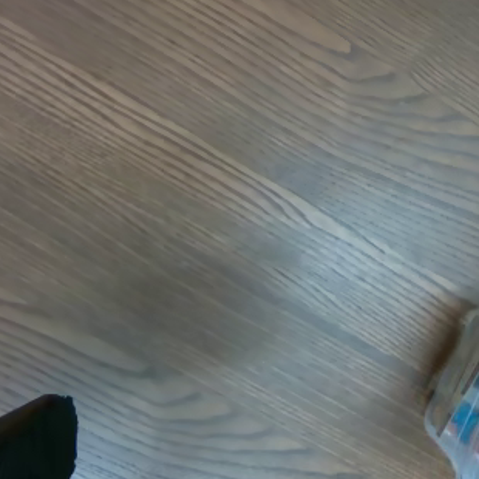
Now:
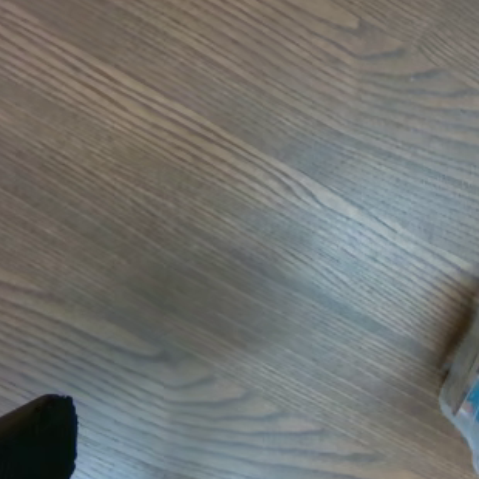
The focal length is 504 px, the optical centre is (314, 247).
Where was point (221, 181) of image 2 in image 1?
[212, 199]
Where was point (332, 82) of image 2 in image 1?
[324, 104]
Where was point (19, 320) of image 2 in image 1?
[5, 334]
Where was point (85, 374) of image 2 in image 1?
[70, 389]
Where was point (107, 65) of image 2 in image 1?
[102, 82]
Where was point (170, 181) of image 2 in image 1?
[161, 198]
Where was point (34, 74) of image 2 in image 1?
[29, 90]
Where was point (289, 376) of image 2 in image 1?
[275, 394]
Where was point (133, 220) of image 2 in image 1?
[123, 236]
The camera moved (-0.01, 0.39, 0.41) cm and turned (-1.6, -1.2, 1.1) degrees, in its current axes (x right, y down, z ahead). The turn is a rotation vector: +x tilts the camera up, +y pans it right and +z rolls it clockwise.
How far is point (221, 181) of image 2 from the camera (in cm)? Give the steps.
Same point in image 1: (212, 199)
Lens distortion: small
Without the rotation = (212, 199) rotated by (1.6, 1.2, -1.1) degrees = (222, 187)
Disparity in y = 187 - 181 = 6 px, too small to triangulate
Depth ≈ 36.2 cm
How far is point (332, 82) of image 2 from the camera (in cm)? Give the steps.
Same point in image 1: (324, 104)
Lens distortion: small
Without the rotation = (324, 104) rotated by (1.6, 1.2, -1.1) degrees = (332, 88)
Disparity in y = 88 - 82 = 6 px, too small to triangulate
Depth ≈ 37.0 cm
